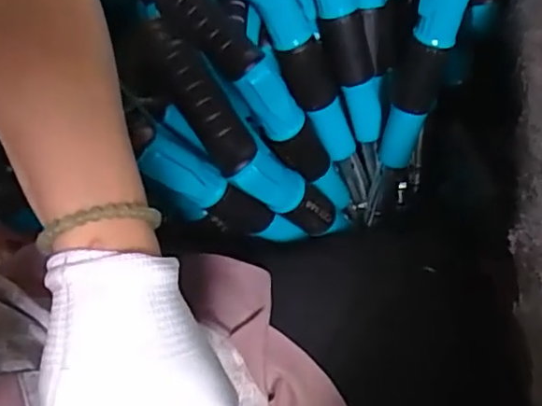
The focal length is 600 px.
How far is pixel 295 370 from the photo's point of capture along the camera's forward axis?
1.332ft

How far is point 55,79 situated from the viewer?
10.81 inches

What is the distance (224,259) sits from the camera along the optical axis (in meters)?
0.433

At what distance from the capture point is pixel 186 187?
40.7cm

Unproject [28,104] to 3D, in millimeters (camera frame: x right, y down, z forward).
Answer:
(-103, -43, 270)

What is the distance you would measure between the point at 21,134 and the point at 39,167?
0.016 metres

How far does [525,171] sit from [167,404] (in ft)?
0.703

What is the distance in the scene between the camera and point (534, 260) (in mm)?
275

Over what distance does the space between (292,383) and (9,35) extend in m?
0.265

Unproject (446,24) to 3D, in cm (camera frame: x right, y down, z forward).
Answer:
(13.0, -13.1, 43.2)

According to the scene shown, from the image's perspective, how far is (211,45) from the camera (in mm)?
421

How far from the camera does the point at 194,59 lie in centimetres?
41.5

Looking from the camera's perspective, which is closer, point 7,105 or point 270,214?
point 7,105

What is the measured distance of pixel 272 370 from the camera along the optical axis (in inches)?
15.94

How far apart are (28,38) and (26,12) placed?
0.038ft

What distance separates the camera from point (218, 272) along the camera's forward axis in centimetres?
43.2

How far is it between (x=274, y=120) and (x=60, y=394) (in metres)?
0.267

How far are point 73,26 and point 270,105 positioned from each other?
0.177m

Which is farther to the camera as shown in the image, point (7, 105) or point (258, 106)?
point (258, 106)

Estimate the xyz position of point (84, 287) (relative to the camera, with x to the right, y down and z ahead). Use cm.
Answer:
(-7.3, 3.4, 24.7)
